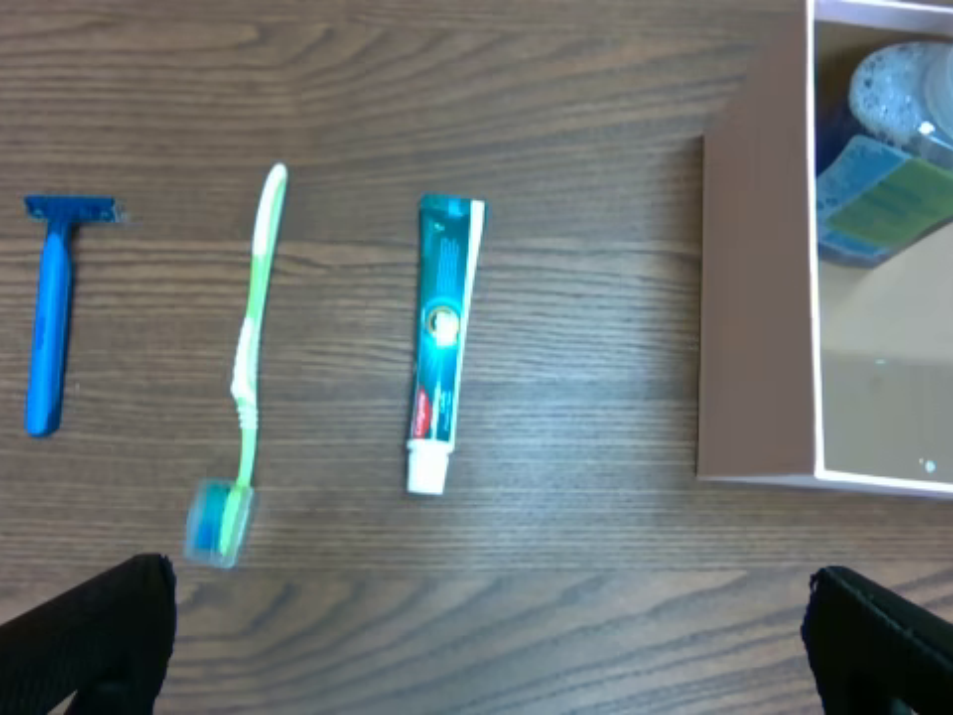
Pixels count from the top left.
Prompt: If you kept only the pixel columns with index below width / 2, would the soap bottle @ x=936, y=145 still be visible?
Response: no

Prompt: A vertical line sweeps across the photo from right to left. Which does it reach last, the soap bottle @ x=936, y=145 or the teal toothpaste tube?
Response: the teal toothpaste tube

